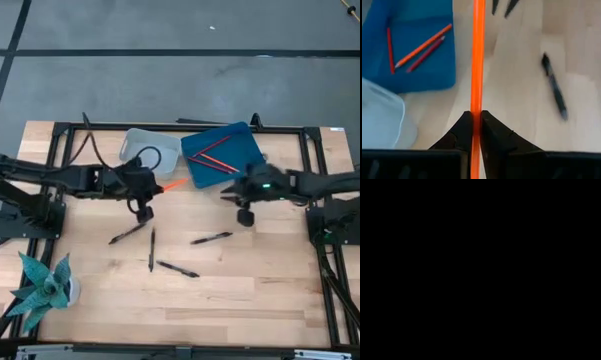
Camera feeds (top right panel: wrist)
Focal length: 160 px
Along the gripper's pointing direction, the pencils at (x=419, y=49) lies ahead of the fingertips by 26.8 cm.
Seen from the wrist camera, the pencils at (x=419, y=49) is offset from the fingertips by 10.2 cm to the left.
